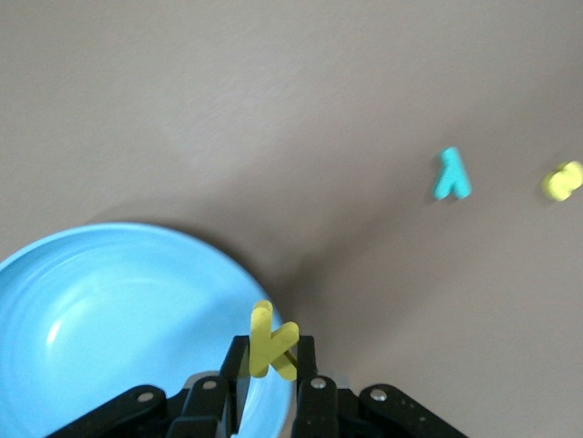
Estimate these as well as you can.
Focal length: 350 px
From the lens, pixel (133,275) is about 0.221 m away.
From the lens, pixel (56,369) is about 0.225 m away.
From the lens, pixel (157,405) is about 0.107 m away.
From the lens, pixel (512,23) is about 0.227 m away.
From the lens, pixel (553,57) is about 0.234 m away.
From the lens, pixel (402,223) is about 0.239 m away.
